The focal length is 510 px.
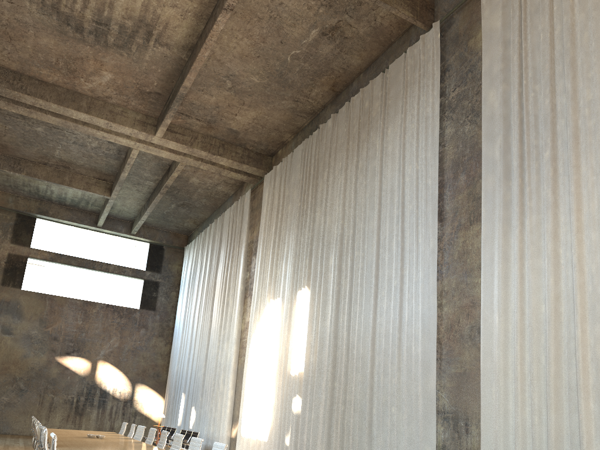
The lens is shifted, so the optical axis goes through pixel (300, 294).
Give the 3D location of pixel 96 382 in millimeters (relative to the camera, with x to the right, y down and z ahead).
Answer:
(-8457, 3653, 21449)

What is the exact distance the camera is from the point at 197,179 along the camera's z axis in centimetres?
1822

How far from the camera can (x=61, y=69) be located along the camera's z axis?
12.8 metres

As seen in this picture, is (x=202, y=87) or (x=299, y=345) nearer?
(x=299, y=345)

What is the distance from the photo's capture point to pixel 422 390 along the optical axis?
26.4 ft

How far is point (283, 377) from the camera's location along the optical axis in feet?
40.3

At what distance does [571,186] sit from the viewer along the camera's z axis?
6.30 metres

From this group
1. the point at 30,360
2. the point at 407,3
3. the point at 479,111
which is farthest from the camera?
the point at 30,360

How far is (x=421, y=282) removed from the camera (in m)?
8.51

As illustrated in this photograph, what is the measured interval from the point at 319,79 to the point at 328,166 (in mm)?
2132

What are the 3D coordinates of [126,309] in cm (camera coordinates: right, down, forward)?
(-760, 63, 2253)

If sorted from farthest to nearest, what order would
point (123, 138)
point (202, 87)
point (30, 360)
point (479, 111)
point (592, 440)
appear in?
point (30, 360) → point (123, 138) → point (202, 87) → point (479, 111) → point (592, 440)

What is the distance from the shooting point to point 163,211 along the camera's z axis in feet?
70.1

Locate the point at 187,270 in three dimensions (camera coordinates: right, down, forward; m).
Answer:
(-4.92, -1.03, 22.46)

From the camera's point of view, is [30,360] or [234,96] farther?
[30,360]

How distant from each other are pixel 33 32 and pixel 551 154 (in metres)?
11.3

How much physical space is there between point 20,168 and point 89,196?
10.1ft

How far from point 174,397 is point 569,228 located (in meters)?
17.2

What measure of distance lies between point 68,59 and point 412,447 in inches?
461

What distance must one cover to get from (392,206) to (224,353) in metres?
8.43

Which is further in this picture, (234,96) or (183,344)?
(183,344)

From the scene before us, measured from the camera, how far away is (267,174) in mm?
15844

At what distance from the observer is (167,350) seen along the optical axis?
23.1 meters
